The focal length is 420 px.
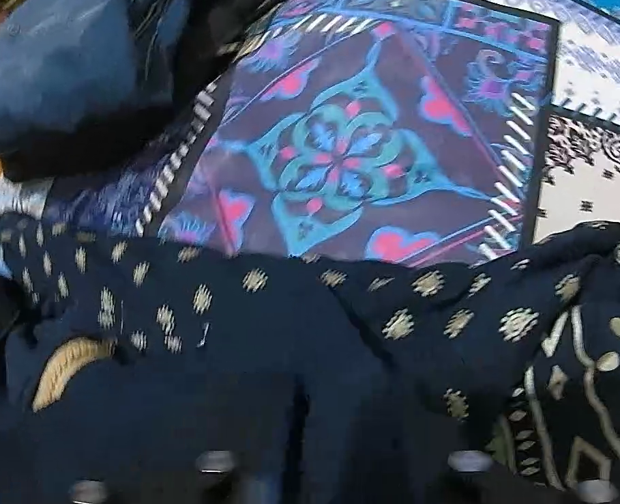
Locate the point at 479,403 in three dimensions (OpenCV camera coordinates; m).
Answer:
(0.055, 0.049, 0.123)

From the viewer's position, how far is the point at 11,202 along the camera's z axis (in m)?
0.35

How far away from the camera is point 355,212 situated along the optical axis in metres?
0.20

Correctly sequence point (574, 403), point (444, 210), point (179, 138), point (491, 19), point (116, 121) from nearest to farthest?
point (574, 403) → point (444, 210) → point (491, 19) → point (116, 121) → point (179, 138)

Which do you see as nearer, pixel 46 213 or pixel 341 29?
pixel 341 29

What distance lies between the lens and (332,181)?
20.9cm

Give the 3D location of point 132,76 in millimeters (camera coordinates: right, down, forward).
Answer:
(-104, -103, 216)

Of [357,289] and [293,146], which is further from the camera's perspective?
[293,146]

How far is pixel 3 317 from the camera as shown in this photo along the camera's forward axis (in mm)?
204

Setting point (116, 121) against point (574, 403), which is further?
point (116, 121)

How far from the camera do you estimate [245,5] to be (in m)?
0.30

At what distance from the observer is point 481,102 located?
0.666 feet

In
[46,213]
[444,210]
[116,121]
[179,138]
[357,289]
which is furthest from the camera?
[46,213]

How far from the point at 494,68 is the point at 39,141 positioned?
0.992 feet

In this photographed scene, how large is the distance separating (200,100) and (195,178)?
6.4 centimetres

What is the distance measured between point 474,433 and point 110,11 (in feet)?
0.95

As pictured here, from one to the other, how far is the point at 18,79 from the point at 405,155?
0.872 ft

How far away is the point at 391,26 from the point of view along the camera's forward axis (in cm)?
22.4

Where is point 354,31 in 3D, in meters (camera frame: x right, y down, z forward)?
(0.025, -0.134, 0.230)

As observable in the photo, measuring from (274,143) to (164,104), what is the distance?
7.6cm

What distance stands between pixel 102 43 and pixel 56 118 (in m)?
0.06

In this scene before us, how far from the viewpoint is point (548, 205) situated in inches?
7.08

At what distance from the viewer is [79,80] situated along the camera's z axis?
0.703 ft
